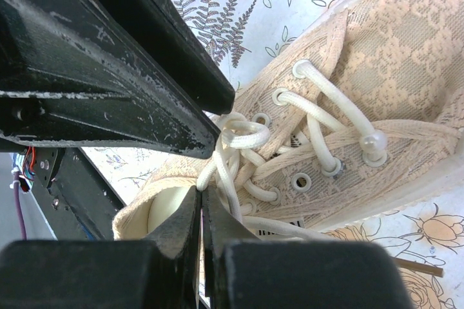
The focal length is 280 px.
**Question:** Is the gripper to the left of the shoe at x=370, y=77 in the image?
**Answer:** Yes.

**Question:** Is the shoe at x=370, y=77 still farther away than 6.3cm along the line the tool tip is pointing?
**Answer:** No.

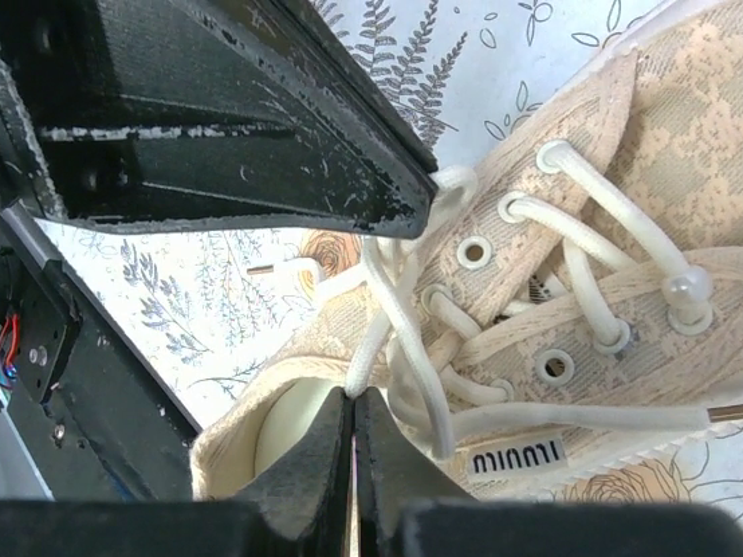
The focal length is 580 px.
**Question:** Is the gripper to the left of the shoe at x=714, y=167 in the image?
**Answer:** Yes.

**Question:** Is the shoe at x=714, y=167 still farther away than 8.6cm along the line the tool tip is pointing?
**Answer:** No.

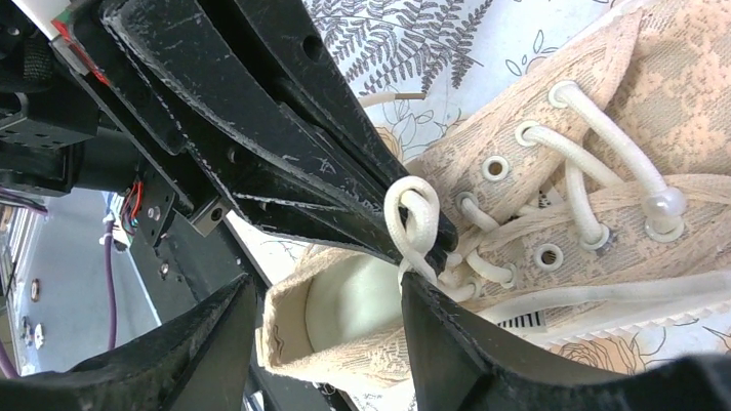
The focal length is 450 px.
**Question:** Is the gripper to the left of the shoe at x=632, y=113 in the image?
**Answer:** Yes.

**Question:** Is the shoe at x=632, y=113 still farther away than 6cm along the line the tool tip is pointing?
**Answer:** No.

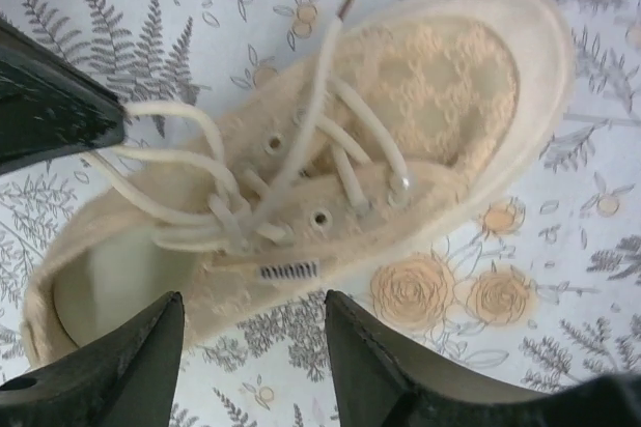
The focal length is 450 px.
**Question:** Is the gripper to the left of the shoe at x=217, y=242 in the image?
**Answer:** No.

**Question:** Is the shoe at x=217, y=242 still farther away than 5cm along the line the tool tip is pointing?
**Answer:** No.

